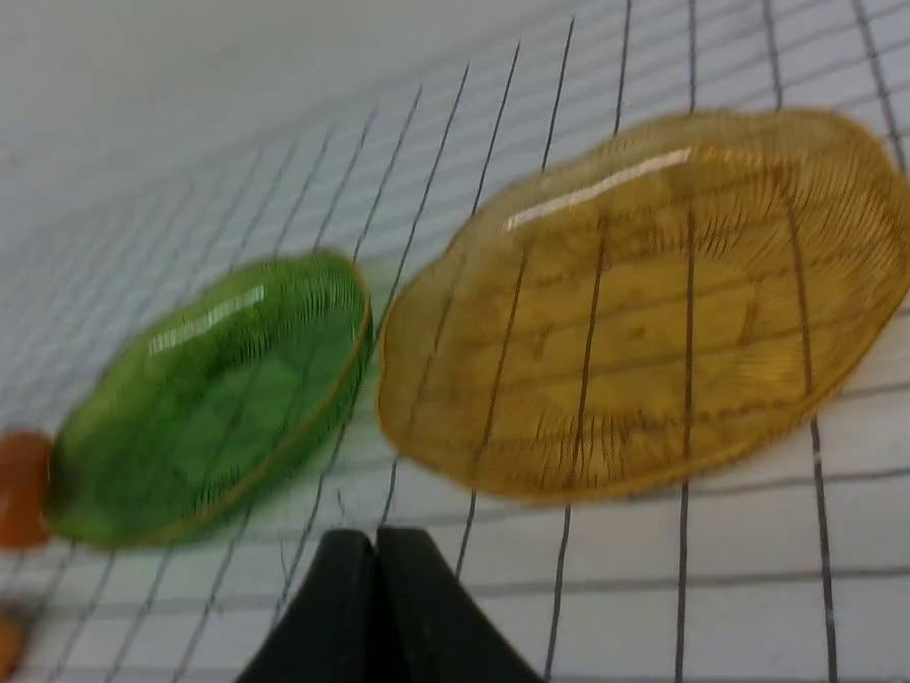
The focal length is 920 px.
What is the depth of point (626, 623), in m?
0.337
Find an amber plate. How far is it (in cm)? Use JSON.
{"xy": [650, 301], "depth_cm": 44.5}
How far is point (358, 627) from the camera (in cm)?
8.9
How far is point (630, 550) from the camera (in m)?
0.356
